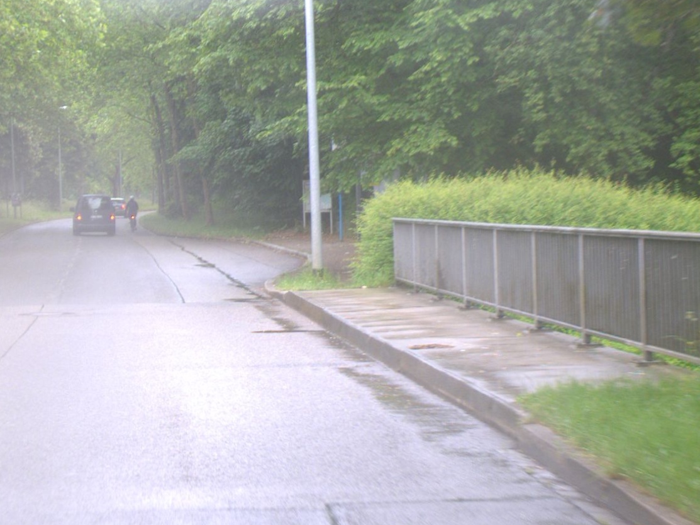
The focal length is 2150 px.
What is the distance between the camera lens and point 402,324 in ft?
73.3

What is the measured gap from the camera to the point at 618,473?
10.6 metres

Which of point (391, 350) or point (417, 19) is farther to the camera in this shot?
point (417, 19)

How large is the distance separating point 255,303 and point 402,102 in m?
8.43

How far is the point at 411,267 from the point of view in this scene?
31.7 metres

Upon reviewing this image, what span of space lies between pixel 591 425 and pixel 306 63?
2693 centimetres

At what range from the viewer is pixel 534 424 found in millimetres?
13174

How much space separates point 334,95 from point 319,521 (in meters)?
24.6

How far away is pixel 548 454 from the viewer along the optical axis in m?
13.0

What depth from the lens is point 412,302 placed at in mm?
26040

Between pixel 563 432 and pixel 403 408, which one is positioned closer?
pixel 563 432

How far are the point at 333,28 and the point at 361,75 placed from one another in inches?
67.6

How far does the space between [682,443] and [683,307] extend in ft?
16.8

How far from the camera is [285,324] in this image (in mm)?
26260

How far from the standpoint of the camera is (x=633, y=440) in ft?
37.0

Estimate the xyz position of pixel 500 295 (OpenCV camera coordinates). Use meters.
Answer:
(1.66, 0.36, 23.82)

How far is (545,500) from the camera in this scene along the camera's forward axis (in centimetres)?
1080

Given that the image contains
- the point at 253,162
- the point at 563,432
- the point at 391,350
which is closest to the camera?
the point at 563,432

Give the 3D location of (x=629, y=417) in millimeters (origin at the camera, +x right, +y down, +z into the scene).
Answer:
(1533, 848, 11936)

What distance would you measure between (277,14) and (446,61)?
4189 millimetres

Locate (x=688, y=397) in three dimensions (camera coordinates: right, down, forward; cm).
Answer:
(213, 84, 1367)

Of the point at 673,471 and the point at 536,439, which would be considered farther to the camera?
the point at 536,439

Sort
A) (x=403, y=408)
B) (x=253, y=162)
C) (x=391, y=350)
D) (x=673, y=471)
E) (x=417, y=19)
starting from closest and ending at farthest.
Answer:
(x=673, y=471) < (x=403, y=408) < (x=391, y=350) < (x=417, y=19) < (x=253, y=162)
